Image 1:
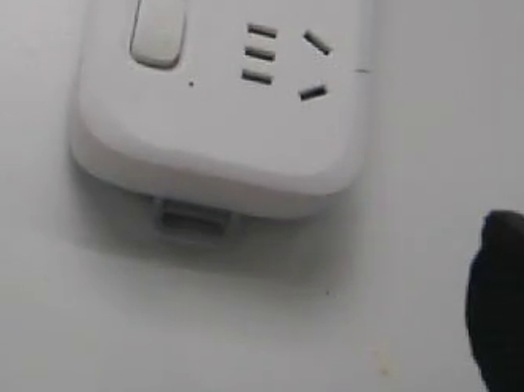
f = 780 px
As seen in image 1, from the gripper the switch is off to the left.
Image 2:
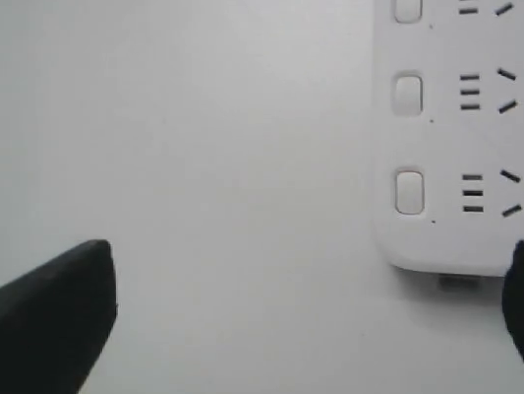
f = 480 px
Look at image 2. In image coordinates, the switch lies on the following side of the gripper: right.
